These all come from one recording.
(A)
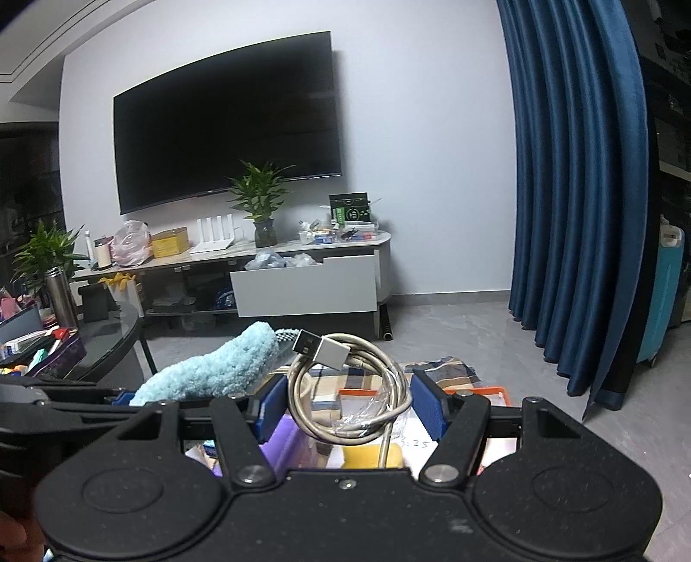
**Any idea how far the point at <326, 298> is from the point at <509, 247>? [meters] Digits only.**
1.08

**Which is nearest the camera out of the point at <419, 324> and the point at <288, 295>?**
point at <288, 295>

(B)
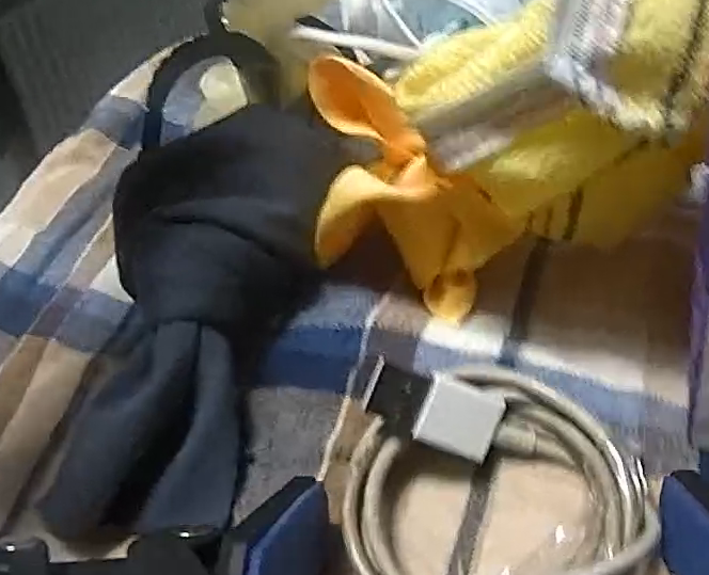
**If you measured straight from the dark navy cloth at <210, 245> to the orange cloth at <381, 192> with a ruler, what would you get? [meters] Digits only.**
0.04

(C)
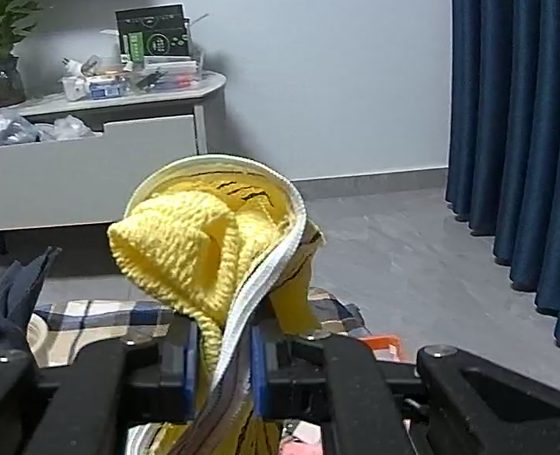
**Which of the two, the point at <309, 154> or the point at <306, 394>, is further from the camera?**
point at <309, 154>

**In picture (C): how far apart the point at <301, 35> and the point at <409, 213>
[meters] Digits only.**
0.62

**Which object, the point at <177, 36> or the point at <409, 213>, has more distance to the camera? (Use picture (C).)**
point at <409, 213>

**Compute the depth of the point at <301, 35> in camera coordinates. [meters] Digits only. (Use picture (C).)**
1.63

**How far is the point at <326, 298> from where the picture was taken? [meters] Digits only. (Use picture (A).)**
1.30

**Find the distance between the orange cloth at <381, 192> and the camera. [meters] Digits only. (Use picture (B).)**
0.18

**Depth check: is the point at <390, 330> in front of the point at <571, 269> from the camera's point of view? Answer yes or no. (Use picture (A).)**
no

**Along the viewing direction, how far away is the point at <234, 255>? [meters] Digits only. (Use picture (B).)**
0.19

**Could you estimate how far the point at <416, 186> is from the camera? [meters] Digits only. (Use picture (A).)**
1.55

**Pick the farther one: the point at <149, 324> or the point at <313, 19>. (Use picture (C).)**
point at <313, 19>

